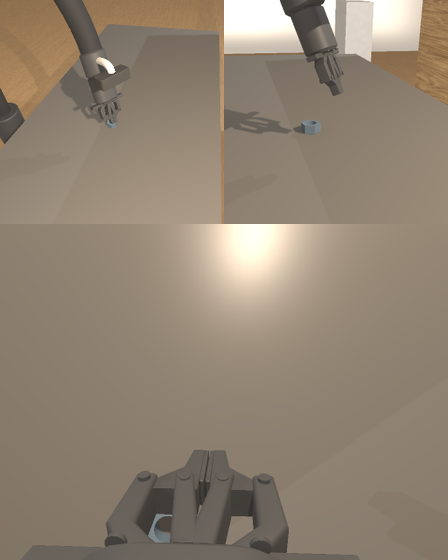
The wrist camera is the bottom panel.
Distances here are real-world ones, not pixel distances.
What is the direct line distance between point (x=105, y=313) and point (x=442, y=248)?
28.6 cm
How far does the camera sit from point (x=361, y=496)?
18.8 cm
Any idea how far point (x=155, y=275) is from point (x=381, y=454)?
22.5 cm
